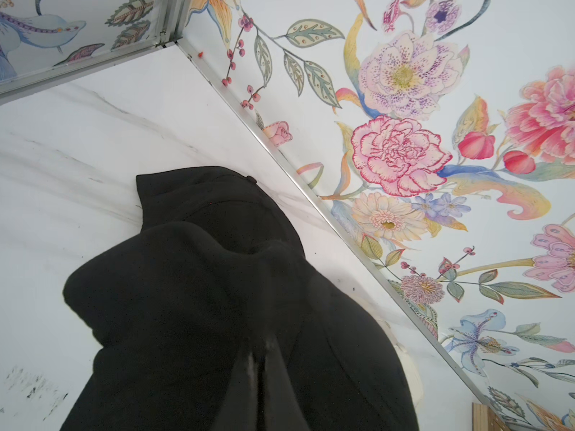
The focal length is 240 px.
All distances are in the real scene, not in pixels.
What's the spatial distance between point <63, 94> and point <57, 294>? 23.6 centimetres
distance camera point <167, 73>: 38.4 centimetres
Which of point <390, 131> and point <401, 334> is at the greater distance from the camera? point <401, 334>
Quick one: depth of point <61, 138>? 26.7 centimetres
